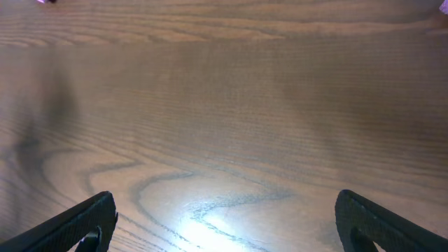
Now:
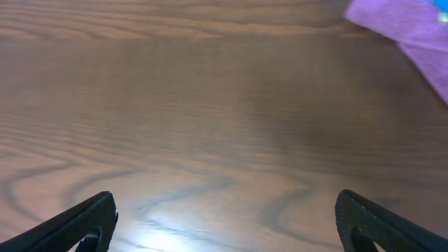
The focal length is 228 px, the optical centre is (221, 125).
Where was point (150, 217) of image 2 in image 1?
[207, 220]
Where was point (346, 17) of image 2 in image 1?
[440, 9]
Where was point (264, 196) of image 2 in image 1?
[326, 213]
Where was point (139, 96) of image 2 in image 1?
[197, 101]
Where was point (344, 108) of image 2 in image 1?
[429, 121]
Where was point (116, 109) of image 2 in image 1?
[176, 113]
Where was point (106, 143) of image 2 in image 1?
[167, 145]
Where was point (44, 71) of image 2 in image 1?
[112, 74]
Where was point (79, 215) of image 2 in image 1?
on the gripper
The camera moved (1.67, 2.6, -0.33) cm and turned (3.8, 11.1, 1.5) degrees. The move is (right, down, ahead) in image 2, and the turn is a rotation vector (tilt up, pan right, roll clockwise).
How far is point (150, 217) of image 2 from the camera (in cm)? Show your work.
Match in image 1: (207, 220)
Lens distortion: small
Corrected for the turn = (207, 220) rotated by (-3.8, -11.1, -1.5) degrees = (163, 243)
Shift in y = 243 - 217 = 26 px
Pixels from centre = 243 - 125 = 118 px
Depth = (focal length · move down - pixels from centre · move ahead) / shift = (228 · 2.6 - 118 · (-0.33)) / 26 = (592.8 - (-38.94)) / 26 = 631.74 / 26 = 24.3 cm
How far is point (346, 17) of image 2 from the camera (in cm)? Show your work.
Match in image 1: (440, 9)
Lens distortion: small
Corrected for the turn = (440, 9) rotated by (-3.8, -11.1, -1.5) degrees = (361, 38)
Shift in y = 38 - 17 = 21 px
Pixels from centre = 38 - 125 = -87 px
Depth = (focal length · move down - pixels from centre · move ahead) / shift = (228 · 2.6 - (-87) · (-0.33)) / 21 = (592.8 - 28.71) / 21 = 564.09 / 21 = 26.9 cm
